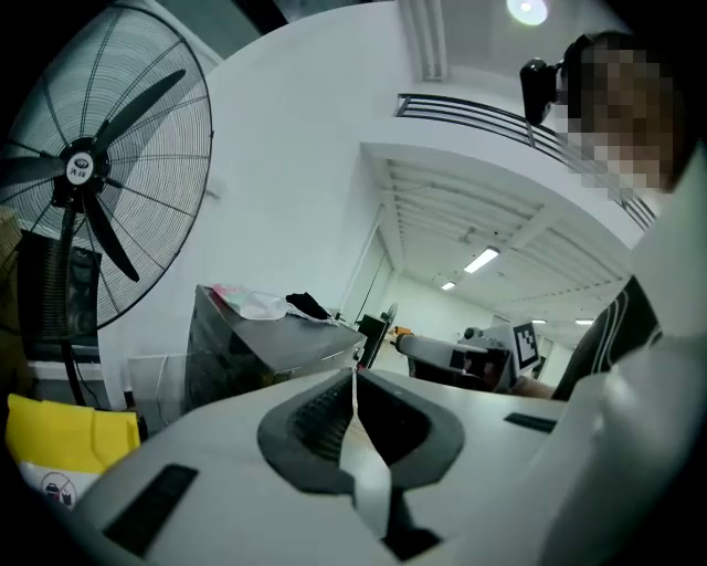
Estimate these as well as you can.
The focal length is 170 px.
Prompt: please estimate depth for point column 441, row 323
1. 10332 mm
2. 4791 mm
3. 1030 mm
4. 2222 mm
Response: 2. 4791 mm

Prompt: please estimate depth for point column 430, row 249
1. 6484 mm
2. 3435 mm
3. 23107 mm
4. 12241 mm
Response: 2. 3435 mm

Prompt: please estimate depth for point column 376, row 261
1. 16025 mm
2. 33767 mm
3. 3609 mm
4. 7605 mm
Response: 3. 3609 mm

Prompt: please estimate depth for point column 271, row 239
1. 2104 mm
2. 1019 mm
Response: 2. 1019 mm

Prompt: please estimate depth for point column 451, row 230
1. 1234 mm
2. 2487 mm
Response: 2. 2487 mm

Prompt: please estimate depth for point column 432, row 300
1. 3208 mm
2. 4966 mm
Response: 2. 4966 mm

